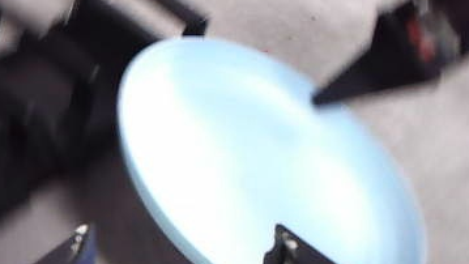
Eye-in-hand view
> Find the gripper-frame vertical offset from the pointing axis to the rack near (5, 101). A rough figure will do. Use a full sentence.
Shift 0.03m down.
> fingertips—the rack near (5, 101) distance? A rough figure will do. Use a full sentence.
The rack sits 0.24m from the gripper's fingertips.
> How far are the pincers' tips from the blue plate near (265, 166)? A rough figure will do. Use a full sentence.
The blue plate lies roughly 0.28m from the fingertips.
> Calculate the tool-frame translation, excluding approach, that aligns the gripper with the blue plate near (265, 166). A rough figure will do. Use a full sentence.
Move 0.06m to the right and 0.10m down.
